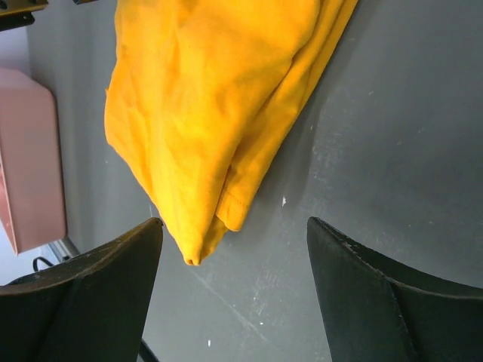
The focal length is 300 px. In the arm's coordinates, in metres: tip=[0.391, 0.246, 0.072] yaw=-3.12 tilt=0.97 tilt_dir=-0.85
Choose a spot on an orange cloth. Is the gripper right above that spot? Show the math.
Orange cloth: pixel (215, 77)
Where the gripper would land: (295, 203)
Offset right in the image ≈ -0.024 m
Offset up in the image ≈ 0.074 m
Image right, in the arm's axes = (cos(yaw), sin(yaw)) = (cos(-3.12), sin(-3.12)) = (-1.000, -0.022)
Image up, in the arm's axes = (-sin(yaw), cos(yaw)) = (0.022, -1.000)
Move = offset right · image right + offset up · image up = -0.024 · (-1.000, -0.022) + 0.074 · (0.022, -1.000) = (0.026, -0.073) m
Goal = tip + move = (0.391, 0.246) + (0.026, -0.073) = (0.417, 0.173) m
Distance to move = √(0.026² + (-0.073)²) = 0.077 m
Lined up (within 0.02 m)? 0.077 ≥ 0.02, so no
